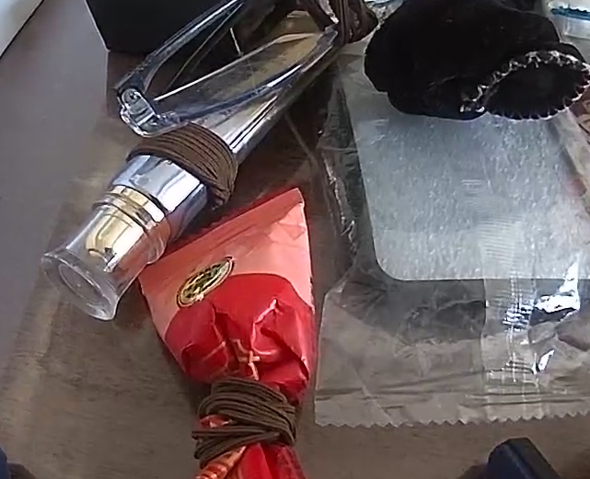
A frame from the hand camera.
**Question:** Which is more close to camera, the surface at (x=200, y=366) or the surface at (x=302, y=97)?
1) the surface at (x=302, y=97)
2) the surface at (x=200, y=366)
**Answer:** 2) the surface at (x=200, y=366)

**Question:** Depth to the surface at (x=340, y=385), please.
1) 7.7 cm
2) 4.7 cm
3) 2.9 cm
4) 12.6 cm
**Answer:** 4) 12.6 cm

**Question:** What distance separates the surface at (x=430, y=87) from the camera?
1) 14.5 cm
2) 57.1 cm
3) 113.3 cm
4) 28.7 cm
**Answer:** 1) 14.5 cm

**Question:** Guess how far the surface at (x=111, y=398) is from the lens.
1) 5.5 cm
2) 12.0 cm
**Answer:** 2) 12.0 cm

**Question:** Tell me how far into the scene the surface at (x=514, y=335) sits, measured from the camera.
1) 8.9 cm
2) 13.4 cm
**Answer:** 2) 13.4 cm

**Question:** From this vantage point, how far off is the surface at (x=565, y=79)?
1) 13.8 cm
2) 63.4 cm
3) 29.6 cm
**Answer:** 1) 13.8 cm

